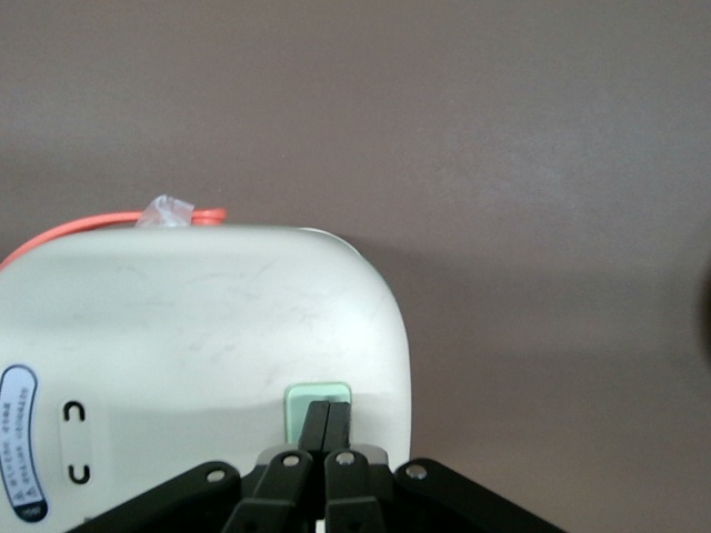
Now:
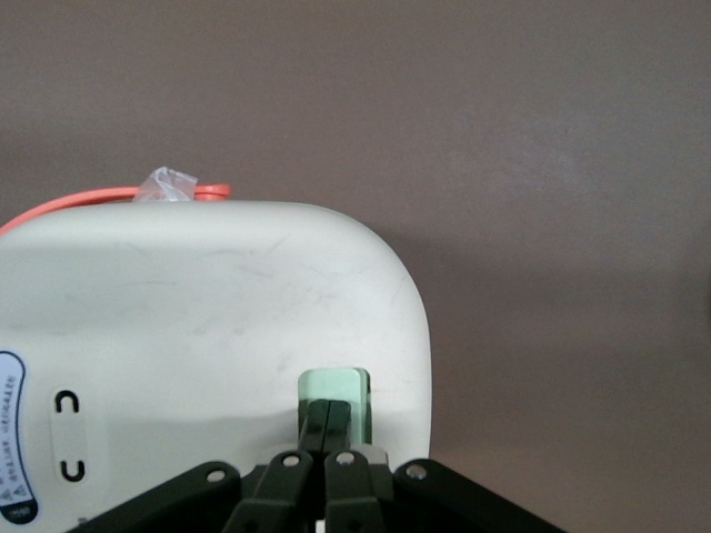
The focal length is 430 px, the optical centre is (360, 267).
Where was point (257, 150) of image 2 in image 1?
[256, 168]
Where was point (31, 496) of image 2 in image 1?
[42, 497]
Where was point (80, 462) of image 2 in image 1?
[86, 466]
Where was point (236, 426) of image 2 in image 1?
[227, 435]
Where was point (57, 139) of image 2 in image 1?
[67, 158]
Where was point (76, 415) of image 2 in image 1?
[82, 424]
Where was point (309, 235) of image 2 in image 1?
[295, 259]
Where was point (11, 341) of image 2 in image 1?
[25, 356]
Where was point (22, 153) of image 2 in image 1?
[35, 172]
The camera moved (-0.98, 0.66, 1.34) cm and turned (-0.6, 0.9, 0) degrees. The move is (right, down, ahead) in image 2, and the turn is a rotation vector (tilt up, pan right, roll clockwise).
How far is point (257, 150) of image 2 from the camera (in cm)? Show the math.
Same point in image 1: (256, 168)
Lens distortion: small
With the camera's turn undone = (256, 168) rotated by (0.6, -0.9, 0) degrees = (249, 163)
Shift in y = 163 − 150 = 13 px
Pixels from centre = 163 − 267 = -104 px
Depth = (focal length × move down − pixels from centre × move ahead) ÷ shift = (430 × 0.66 − (-104) × 1.34) ÷ 13 = (283.8 − (-139.36)) ÷ 13 = 423.16 ÷ 13 = 32.6 cm
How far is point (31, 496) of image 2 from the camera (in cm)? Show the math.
Same point in image 1: (42, 497)
Lens distortion: small
With the camera's turn undone = (42, 497) rotated by (0.6, -0.9, 0) degrees = (33, 494)
Shift in x = 33 − 31 = 2 px, too small to triangulate
Estimated depth ≈ 15.0 cm
